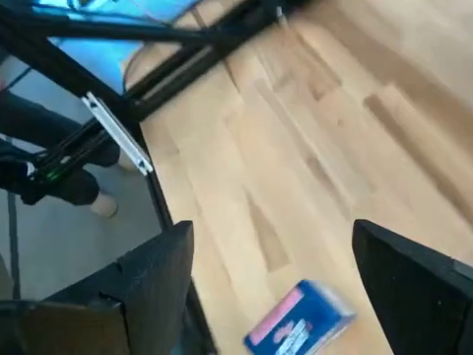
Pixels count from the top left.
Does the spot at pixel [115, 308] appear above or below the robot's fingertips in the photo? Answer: below
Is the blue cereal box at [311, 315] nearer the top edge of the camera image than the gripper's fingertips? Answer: no
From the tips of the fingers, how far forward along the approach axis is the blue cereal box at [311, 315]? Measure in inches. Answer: 3.7 in
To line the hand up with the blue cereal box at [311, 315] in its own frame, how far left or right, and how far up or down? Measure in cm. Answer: right 3.9 cm / down 12.8 cm
